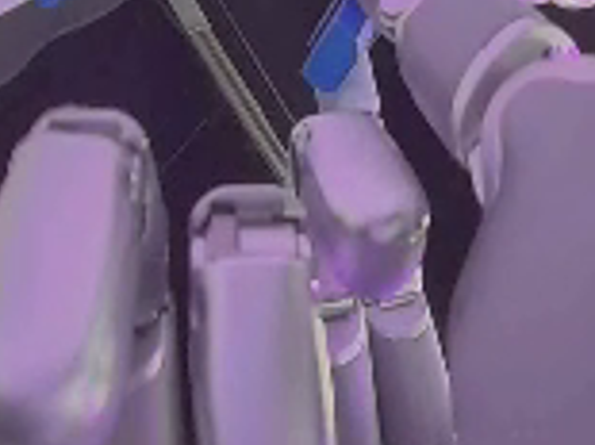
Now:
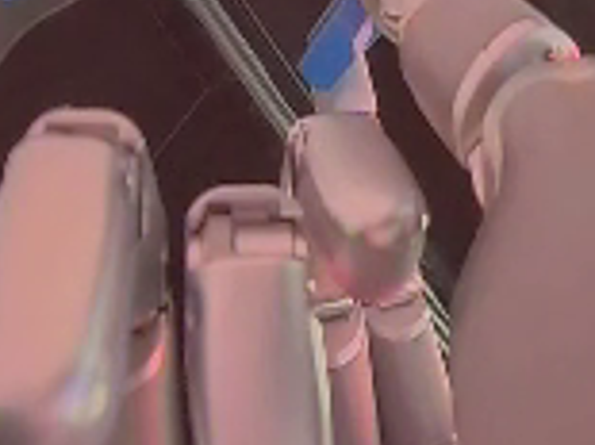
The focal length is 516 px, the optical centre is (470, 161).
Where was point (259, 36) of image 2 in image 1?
[255, 74]
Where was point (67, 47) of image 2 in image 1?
[68, 70]
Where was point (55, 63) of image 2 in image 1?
[56, 84]
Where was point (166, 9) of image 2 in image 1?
[167, 41]
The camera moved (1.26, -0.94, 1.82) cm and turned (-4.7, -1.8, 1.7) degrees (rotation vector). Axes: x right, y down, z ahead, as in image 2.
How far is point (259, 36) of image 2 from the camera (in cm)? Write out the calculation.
Match in image 1: (255, 74)
Lens distortion: too large to triangulate
Estimated depth ≈ 106.3 cm
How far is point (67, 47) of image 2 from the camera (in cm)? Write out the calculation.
Match in image 1: (68, 70)
Lens distortion: too large to triangulate
Estimated depth ≈ 64.9 cm
